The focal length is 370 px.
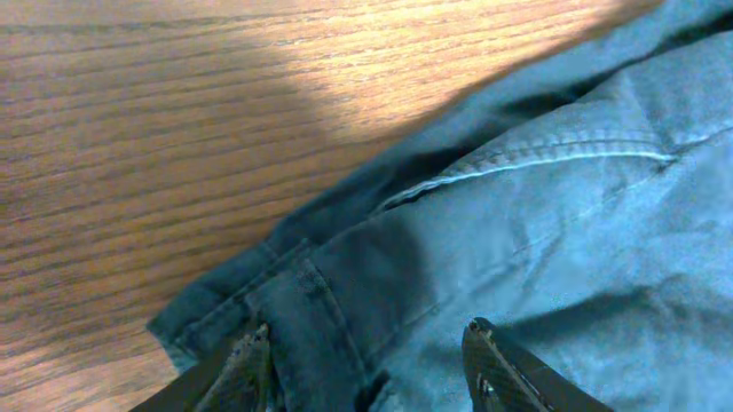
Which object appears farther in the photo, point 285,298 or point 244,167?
point 244,167

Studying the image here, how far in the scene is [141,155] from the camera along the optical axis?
0.404 ft

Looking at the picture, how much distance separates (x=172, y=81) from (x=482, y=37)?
0.129 meters

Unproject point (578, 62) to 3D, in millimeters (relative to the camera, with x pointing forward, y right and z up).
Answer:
(165, 94, 65)

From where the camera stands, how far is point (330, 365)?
0.106 meters

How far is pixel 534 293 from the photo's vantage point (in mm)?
142

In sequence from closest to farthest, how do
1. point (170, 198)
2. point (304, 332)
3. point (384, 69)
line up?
point (304, 332), point (170, 198), point (384, 69)

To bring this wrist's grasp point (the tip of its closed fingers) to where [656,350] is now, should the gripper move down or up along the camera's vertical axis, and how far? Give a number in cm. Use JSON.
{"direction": "down", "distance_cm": 2.6}

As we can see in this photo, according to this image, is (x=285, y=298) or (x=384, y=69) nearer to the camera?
(x=285, y=298)

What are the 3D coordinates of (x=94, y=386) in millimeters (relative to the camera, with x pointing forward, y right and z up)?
(113, -84, -55)

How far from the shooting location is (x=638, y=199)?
0.509 feet

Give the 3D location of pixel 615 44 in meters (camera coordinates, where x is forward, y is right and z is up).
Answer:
(0.171, 0.115, 0.076)

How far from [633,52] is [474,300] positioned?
144mm

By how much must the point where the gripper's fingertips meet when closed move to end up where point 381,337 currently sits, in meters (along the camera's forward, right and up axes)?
(0.017, 0.005, -0.006)

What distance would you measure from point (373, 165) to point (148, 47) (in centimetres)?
8.9

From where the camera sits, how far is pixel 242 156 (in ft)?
0.433

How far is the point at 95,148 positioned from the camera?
0.120m

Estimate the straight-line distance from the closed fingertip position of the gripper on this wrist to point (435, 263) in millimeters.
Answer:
38

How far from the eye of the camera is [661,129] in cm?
15.6

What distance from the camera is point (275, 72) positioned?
13.8 cm

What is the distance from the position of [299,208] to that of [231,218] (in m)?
0.023

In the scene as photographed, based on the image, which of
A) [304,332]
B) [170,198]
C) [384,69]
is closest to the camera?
[304,332]

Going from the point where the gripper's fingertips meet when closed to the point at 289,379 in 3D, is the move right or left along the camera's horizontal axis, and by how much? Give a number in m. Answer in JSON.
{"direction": "left", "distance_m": 0.021}

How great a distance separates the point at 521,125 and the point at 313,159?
7.9 centimetres

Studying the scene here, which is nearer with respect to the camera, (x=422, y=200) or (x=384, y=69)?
(x=422, y=200)

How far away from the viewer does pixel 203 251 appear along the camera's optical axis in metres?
0.125

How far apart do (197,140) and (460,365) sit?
0.121m
